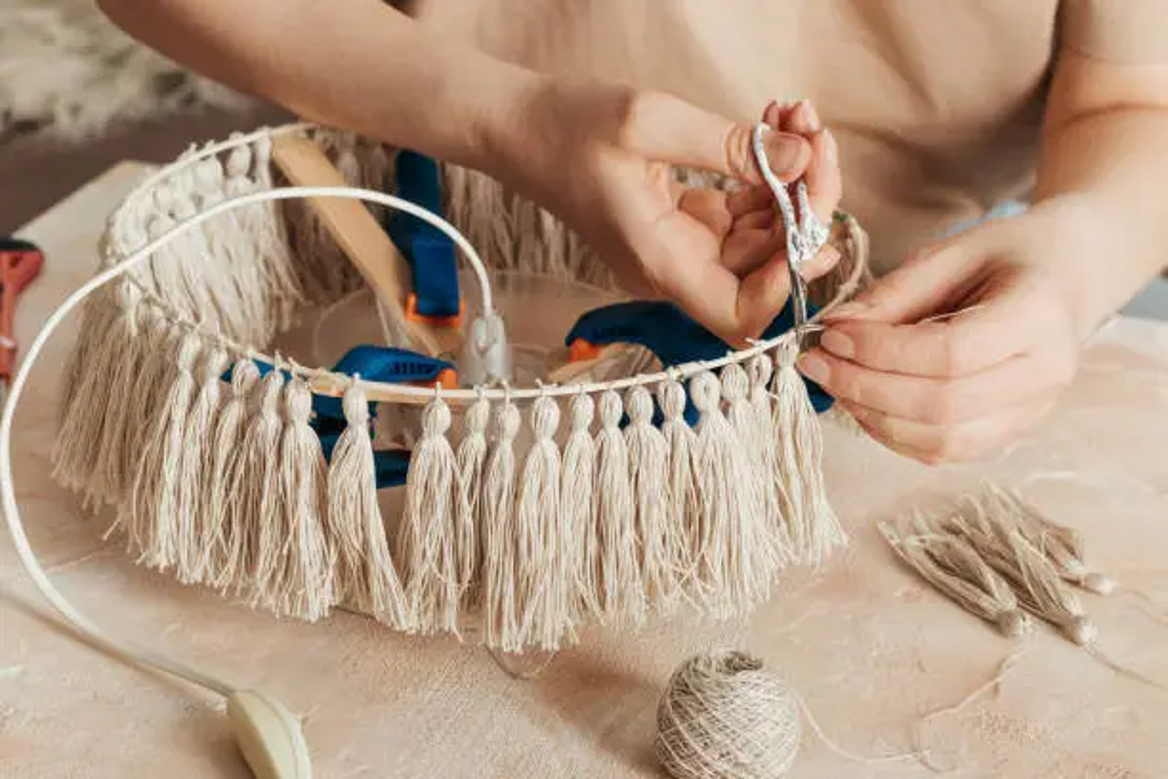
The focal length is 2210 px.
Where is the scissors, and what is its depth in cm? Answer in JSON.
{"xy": [796, 231], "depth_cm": 91.7}
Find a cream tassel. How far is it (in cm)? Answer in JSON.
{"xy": [541, 535], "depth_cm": 86.7}
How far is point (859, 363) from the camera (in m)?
0.87
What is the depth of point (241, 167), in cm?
106.7
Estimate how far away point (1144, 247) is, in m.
0.97
